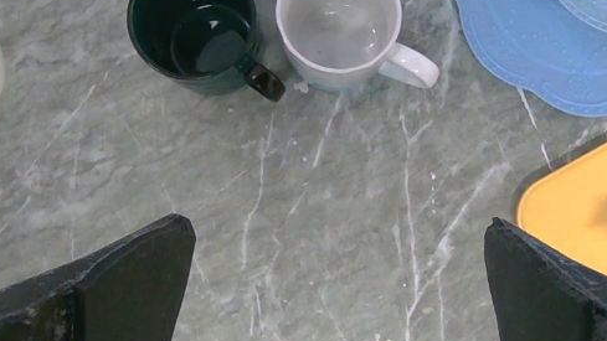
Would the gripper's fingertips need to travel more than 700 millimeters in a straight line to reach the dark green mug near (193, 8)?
No
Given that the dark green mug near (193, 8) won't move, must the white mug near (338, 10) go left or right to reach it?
left
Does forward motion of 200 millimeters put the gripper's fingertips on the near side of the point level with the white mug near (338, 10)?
Yes
